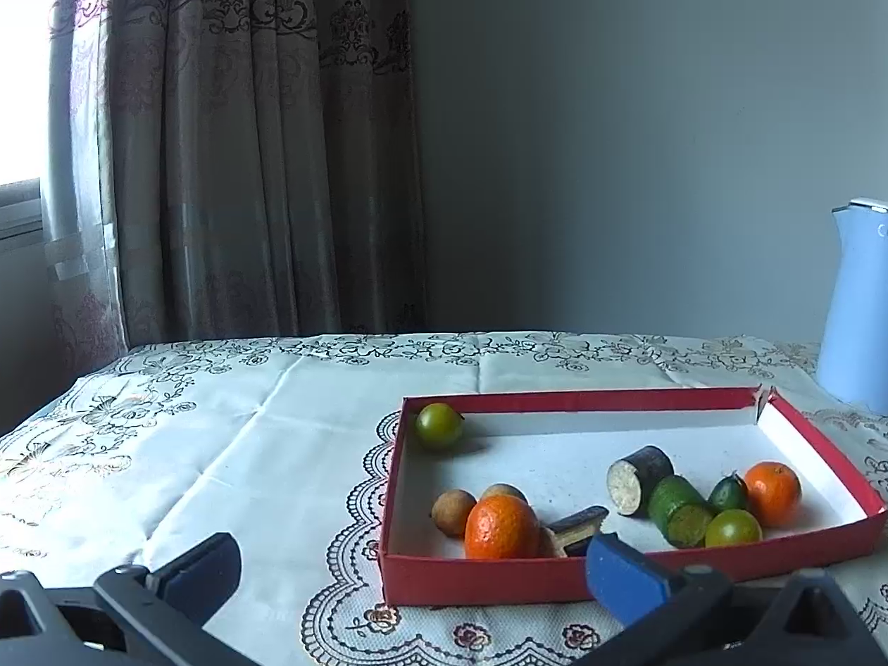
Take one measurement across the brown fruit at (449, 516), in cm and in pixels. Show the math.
Actual size ≈ 2.7 cm
Edges: (443, 533), (460, 489)
Size in the image = √((460 - 443)² + (533 - 489)²) = 47 px
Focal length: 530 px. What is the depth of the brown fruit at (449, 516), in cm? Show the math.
Depth = focal length · actual size / size in the image = 530 · 2.7 / 47 = 30.4 cm
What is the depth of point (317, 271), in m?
0.999
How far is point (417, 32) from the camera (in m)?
1.101
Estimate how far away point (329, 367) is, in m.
0.552
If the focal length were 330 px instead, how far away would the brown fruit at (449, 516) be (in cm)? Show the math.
Depth = focal length · actual size / size in the image = 330 · 2.7 / 47 = 19.0 cm
